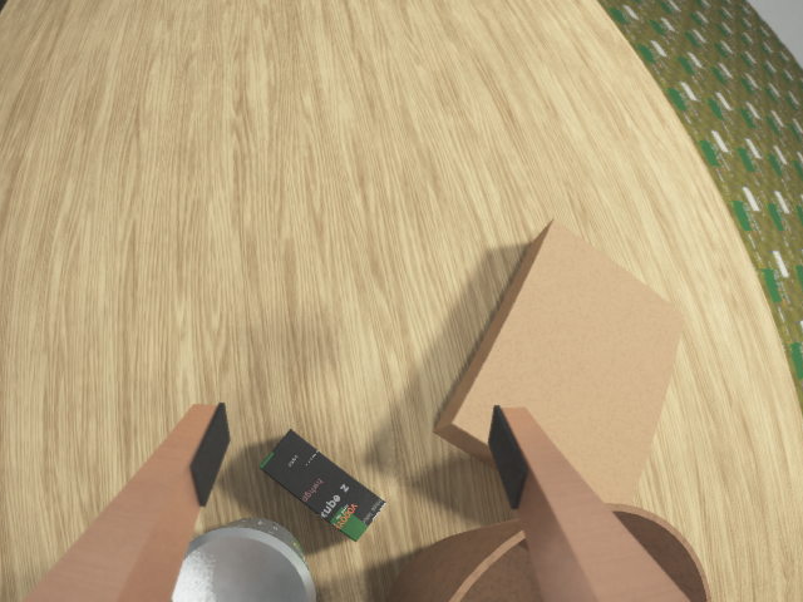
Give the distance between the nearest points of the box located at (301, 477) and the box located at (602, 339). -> 6.3 cm
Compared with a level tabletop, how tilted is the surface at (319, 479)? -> 0°
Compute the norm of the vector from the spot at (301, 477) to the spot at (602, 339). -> 24.5 cm
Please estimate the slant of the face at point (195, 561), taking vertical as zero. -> 89°
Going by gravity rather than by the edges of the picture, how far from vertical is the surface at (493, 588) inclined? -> 90°
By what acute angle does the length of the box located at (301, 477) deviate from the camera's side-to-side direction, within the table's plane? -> 35°
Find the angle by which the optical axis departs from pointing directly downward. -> 27°
